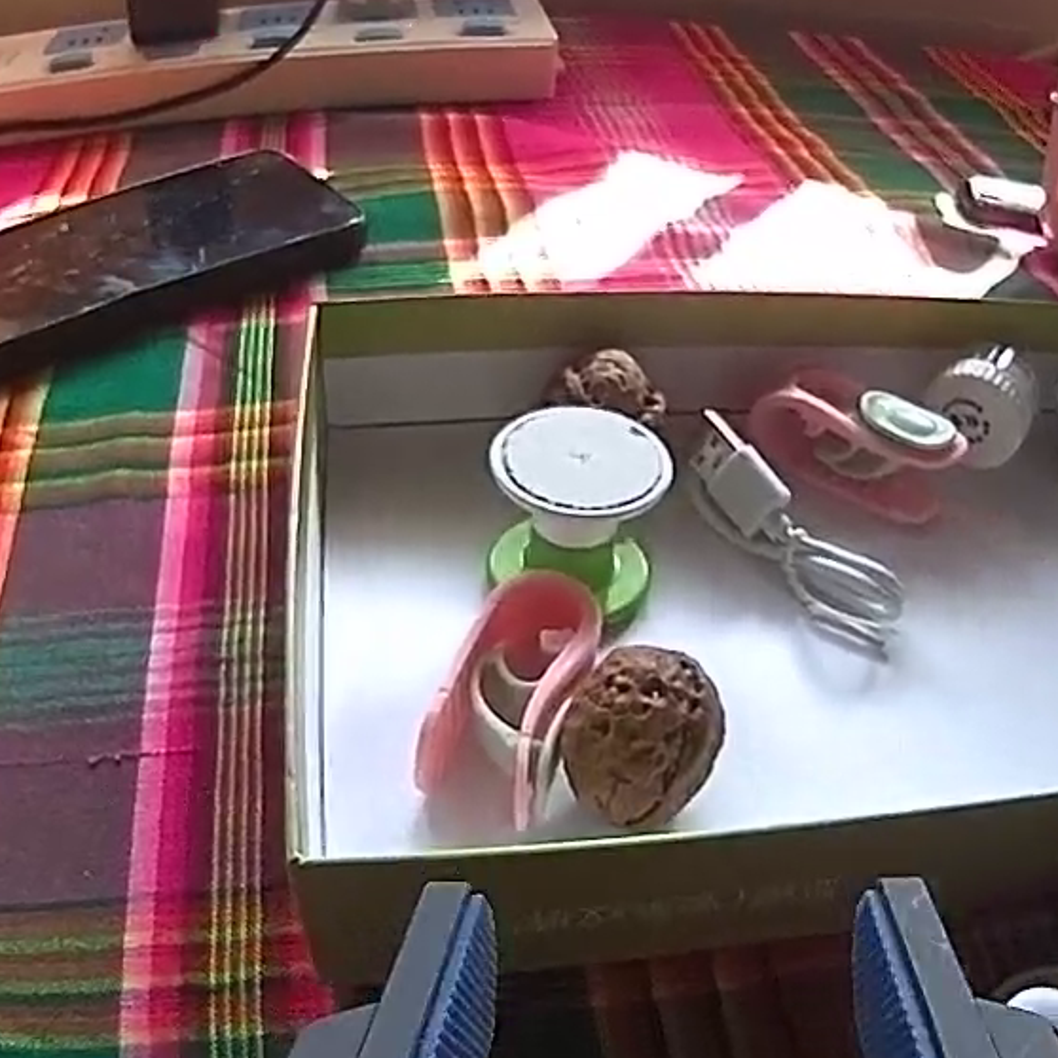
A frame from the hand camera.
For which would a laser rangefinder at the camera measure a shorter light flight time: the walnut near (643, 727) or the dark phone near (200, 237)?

the walnut

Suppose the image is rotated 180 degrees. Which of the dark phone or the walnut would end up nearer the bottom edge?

the dark phone

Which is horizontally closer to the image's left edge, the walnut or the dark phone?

the dark phone

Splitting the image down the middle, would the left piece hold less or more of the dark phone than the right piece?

more

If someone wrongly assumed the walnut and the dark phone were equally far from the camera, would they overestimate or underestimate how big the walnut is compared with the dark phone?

overestimate

